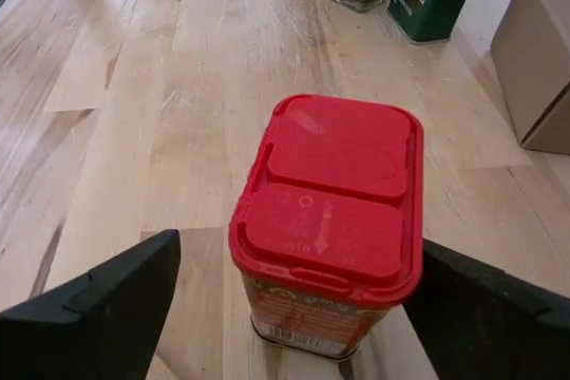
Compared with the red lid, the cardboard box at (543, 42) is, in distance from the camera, farther.
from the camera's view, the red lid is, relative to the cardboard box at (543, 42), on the left.
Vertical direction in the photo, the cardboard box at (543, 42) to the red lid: down.
